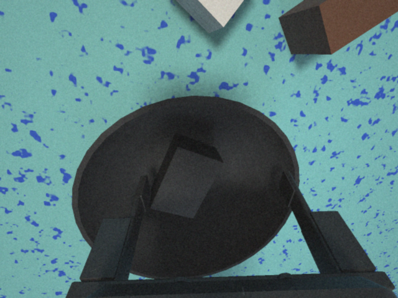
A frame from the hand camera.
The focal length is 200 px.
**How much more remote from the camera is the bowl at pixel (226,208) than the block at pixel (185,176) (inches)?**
1.8 in

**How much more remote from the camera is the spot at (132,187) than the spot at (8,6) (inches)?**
1.9 in

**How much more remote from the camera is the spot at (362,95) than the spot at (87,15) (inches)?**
1.9 in

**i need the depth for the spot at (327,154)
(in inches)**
7.1 in

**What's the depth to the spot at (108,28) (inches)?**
4.5 in

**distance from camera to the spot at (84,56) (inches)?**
4.7 in

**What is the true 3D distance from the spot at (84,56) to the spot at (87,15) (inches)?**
0.9 in

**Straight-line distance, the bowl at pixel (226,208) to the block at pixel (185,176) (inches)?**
2.6 in

